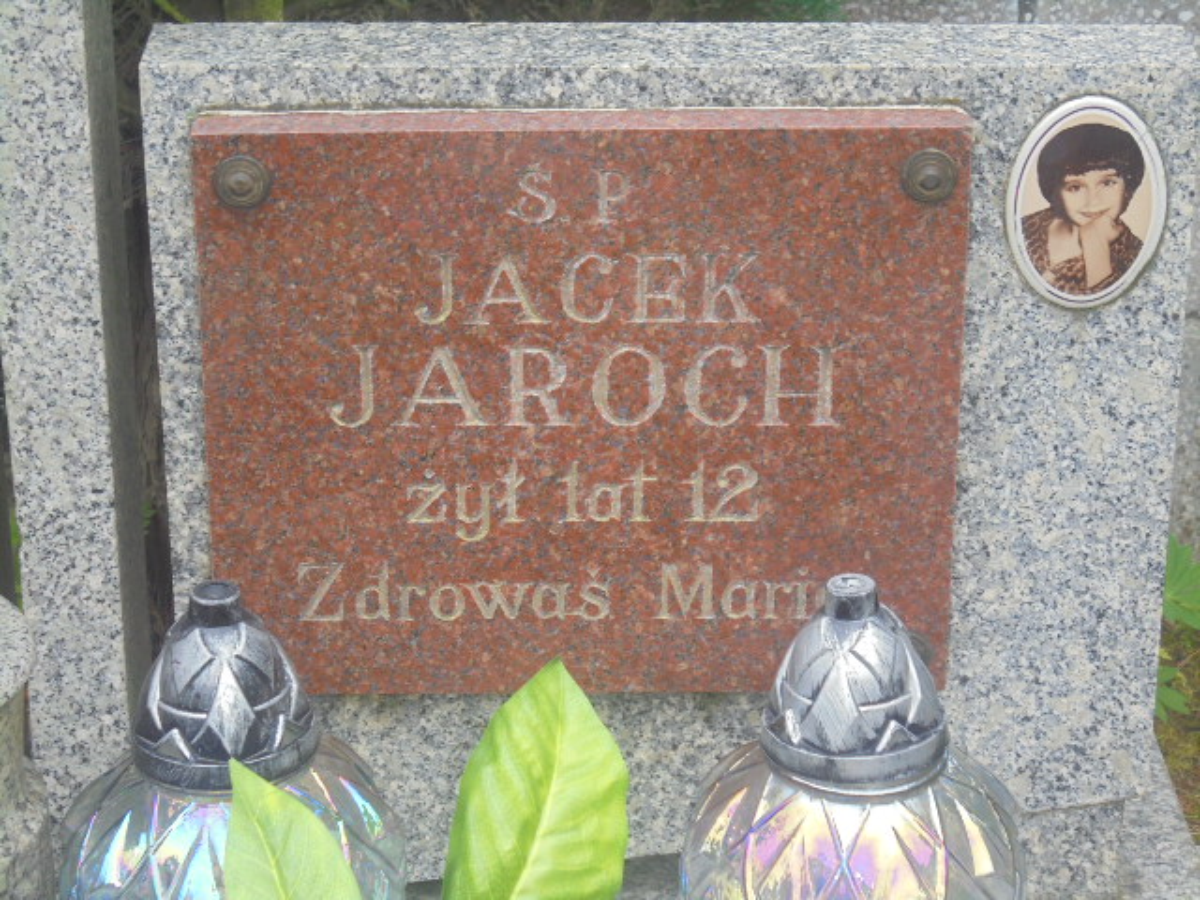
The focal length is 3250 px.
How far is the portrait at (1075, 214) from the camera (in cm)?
179.8
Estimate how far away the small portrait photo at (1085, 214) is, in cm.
179.8
